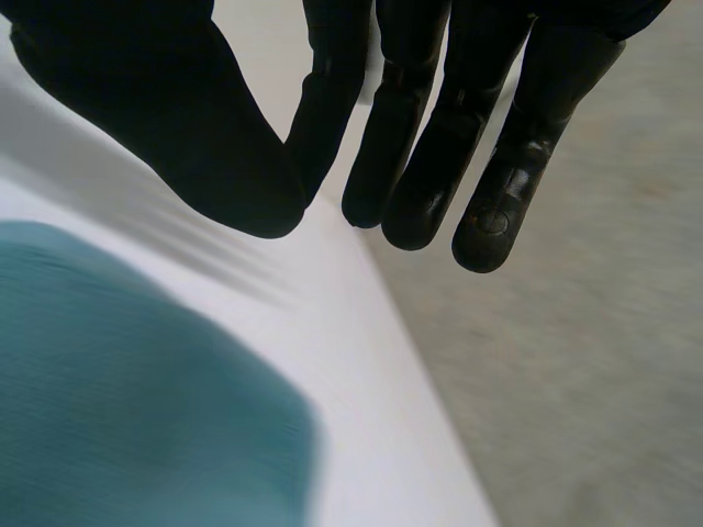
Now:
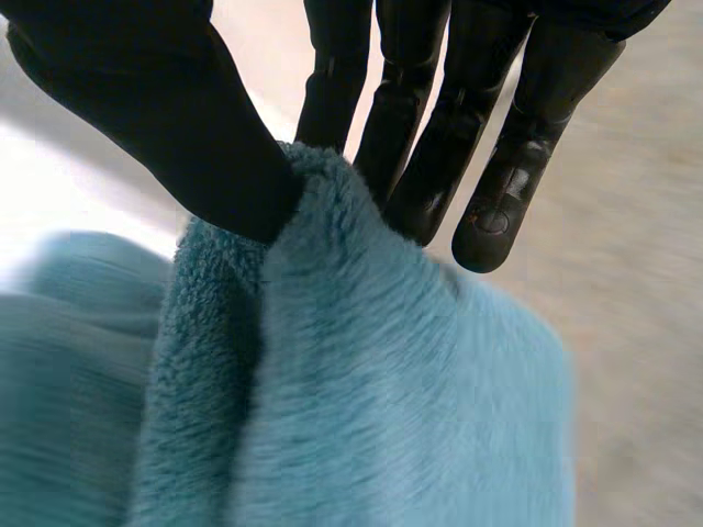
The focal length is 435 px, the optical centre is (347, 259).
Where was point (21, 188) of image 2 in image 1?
out of view
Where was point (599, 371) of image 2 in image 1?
[459, 310]
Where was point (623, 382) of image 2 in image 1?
[478, 319]
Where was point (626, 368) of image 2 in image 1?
[481, 306]
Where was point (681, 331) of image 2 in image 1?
[527, 270]
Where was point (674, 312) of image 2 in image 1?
[522, 253]
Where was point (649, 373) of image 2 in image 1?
[499, 310]
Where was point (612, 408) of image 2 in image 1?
[468, 343]
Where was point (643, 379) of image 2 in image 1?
[494, 315]
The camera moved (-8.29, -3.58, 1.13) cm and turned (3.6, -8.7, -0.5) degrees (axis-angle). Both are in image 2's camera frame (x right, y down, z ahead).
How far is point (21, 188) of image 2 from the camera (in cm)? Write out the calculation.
Same point in image 1: out of view, so can't triangulate
Depth: about 35.0 cm
